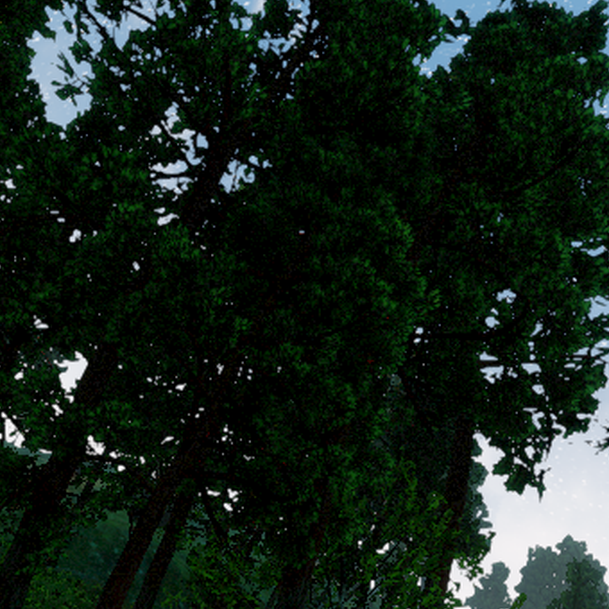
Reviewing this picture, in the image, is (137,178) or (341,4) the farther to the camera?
(341,4)

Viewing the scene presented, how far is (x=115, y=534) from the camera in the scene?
5852 cm

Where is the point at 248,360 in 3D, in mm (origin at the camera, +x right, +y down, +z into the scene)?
(-1706, 1645, 16199)

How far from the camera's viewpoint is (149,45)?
15.3 metres

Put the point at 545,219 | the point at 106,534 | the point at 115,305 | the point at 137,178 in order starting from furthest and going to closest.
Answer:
the point at 106,534 > the point at 545,219 > the point at 137,178 > the point at 115,305

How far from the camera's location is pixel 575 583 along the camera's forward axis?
7563 centimetres

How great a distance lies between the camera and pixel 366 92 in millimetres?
17406

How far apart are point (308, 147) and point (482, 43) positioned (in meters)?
18.7

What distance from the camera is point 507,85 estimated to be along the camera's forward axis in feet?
90.0

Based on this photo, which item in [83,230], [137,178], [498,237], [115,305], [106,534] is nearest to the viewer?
[115,305]

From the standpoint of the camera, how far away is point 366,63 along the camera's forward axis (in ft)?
57.0

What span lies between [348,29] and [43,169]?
437 inches

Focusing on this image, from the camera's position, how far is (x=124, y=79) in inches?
656

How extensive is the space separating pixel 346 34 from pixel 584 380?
47.4 feet

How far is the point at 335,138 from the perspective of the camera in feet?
63.6

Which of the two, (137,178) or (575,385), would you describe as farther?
(575,385)

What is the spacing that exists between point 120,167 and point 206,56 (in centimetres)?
461

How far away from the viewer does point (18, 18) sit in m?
13.7

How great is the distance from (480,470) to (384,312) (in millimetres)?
65007

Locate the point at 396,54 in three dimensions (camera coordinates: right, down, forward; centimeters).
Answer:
(249, -716, 1771)

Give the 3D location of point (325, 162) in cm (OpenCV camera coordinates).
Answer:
(41, -371, 1570)

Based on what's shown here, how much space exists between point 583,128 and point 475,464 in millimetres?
57720

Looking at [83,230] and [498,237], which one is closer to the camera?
[83,230]
